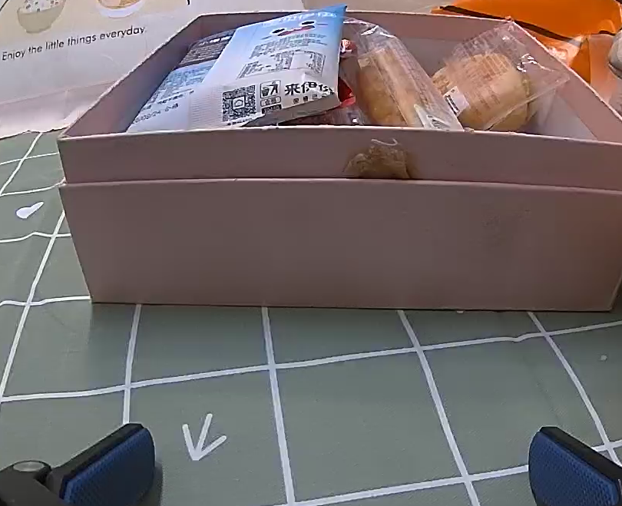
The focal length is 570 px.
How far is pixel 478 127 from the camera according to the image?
0.836 feet

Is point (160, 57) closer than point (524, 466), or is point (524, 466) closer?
point (524, 466)

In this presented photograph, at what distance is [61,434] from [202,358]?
0.053 metres

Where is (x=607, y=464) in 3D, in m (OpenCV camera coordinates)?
(0.056, 0.039, 0.092)

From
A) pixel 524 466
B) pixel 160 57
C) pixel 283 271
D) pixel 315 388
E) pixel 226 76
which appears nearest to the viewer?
pixel 524 466

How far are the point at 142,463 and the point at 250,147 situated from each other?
9.6 cm

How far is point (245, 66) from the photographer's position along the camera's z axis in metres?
0.226

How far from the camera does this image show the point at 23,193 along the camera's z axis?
11.30 inches

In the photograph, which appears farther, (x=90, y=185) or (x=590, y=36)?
(x=590, y=36)

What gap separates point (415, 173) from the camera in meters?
0.172

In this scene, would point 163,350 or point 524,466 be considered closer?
point 524,466

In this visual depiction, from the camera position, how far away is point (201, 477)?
14.4cm

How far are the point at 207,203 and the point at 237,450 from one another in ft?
0.253

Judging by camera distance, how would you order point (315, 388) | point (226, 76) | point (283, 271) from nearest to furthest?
point (315, 388)
point (283, 271)
point (226, 76)

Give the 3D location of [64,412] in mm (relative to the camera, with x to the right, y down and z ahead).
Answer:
(-79, 49, 164)

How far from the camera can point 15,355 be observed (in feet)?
0.607

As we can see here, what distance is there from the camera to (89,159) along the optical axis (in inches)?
6.94

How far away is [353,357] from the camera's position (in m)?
0.180

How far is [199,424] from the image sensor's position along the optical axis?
0.160 m

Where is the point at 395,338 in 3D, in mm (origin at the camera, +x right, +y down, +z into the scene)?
(28, 28, 187)

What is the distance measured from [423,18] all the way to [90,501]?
311mm

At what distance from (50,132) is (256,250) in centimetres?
25.0

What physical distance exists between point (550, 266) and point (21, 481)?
171 millimetres
